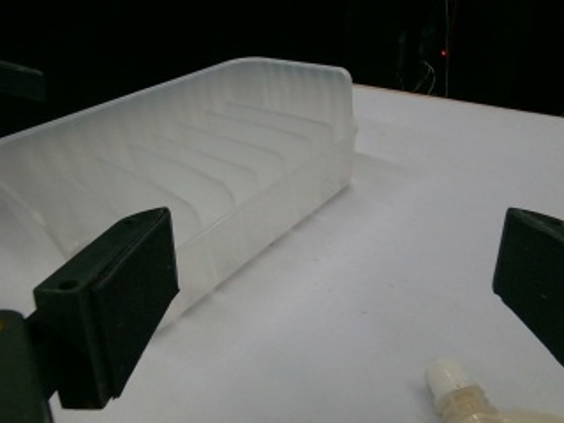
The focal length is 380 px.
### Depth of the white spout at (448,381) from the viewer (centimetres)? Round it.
16cm

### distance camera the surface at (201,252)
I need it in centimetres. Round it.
22cm

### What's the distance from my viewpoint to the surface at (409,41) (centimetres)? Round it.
167cm

